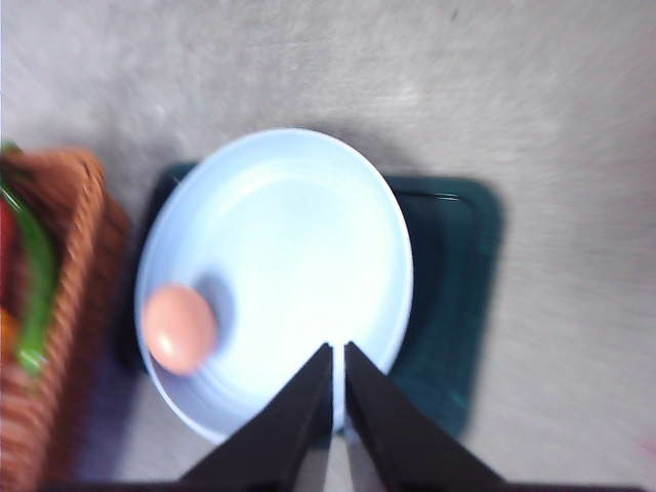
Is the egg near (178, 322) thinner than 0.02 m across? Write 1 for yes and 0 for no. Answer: 0
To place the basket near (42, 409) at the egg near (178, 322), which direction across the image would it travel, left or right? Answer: right
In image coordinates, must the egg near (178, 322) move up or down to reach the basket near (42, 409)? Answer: down
